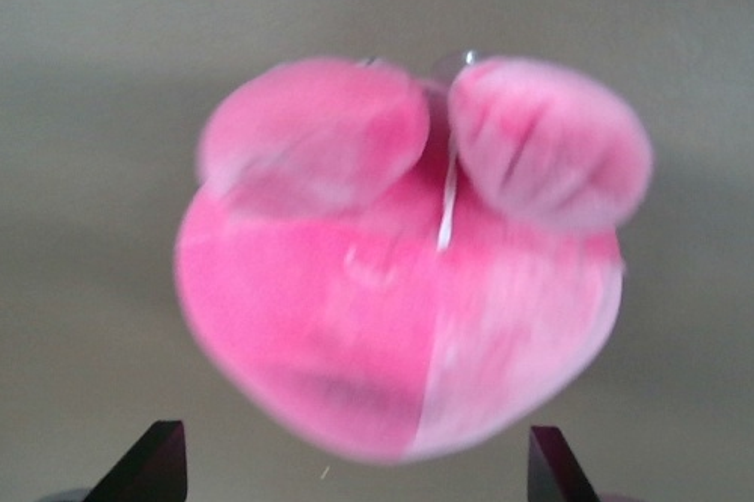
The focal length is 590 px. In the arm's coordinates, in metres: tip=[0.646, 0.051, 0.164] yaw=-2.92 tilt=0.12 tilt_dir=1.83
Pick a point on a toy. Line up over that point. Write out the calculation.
Toy: pixel (400, 269)
Where the gripper would land: (367, 388)
Offset right in the image ≈ 0.011 m
Offset up in the image ≈ 0.044 m
Image right, in the arm's axes = (cos(yaw), sin(yaw)) = (cos(-2.92), sin(-2.92)) = (-0.976, -0.220)
Image up, in the arm's axes = (-sin(yaw), cos(yaw)) = (0.220, -0.976)
Move = offset right × image right + offset up × image up = 0.011 × (-0.976, -0.220) + 0.044 × (0.220, -0.976) = (-0.001, -0.045) m
Goal = tip + move = (0.646, 0.051) + (-0.001, -0.045) = (0.645, 0.006) m
Distance to move = √((-0.001)² + (-0.045)²) = 0.045 m
Lined up already (within 0.02 m)? 0.045 ≥ 0.02, so no
